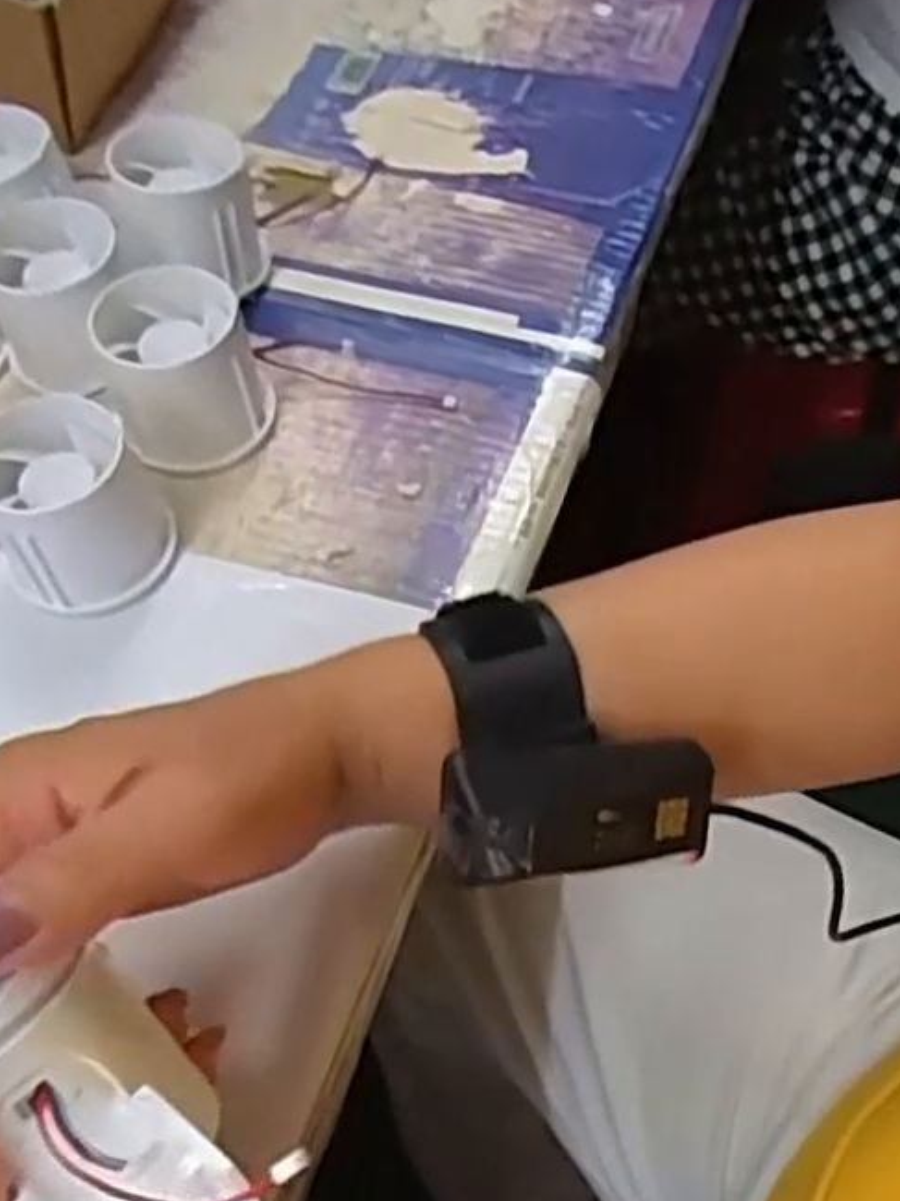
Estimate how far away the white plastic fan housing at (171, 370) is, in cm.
43.5
